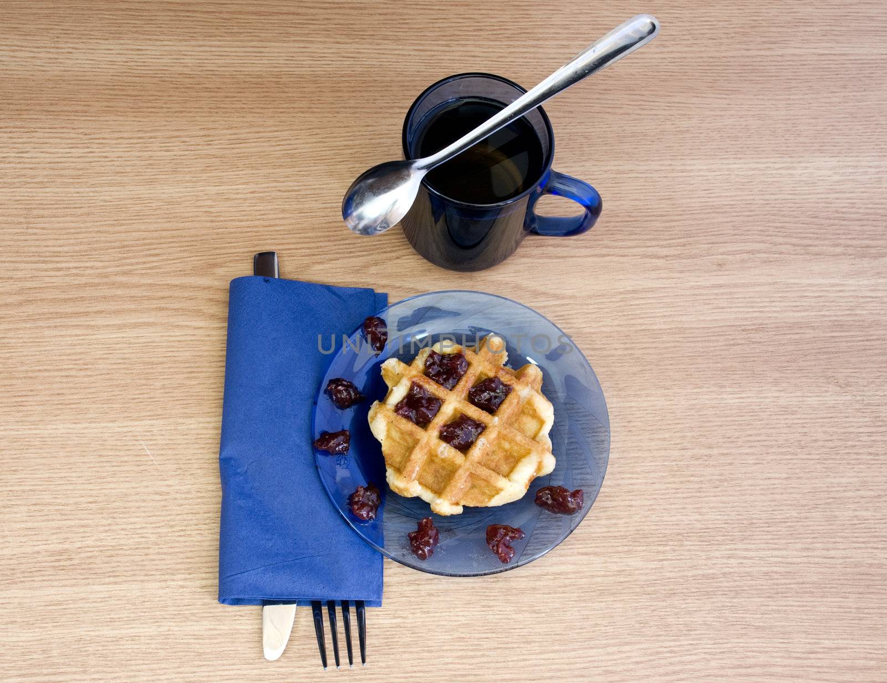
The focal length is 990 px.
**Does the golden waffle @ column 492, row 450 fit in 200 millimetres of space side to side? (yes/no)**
yes

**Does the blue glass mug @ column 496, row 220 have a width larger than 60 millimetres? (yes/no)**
yes

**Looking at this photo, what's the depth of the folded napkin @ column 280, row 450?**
509 millimetres

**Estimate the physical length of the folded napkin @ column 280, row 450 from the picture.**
164 millimetres

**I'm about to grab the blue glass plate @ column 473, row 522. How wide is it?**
156 millimetres

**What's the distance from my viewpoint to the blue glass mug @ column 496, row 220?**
488 millimetres

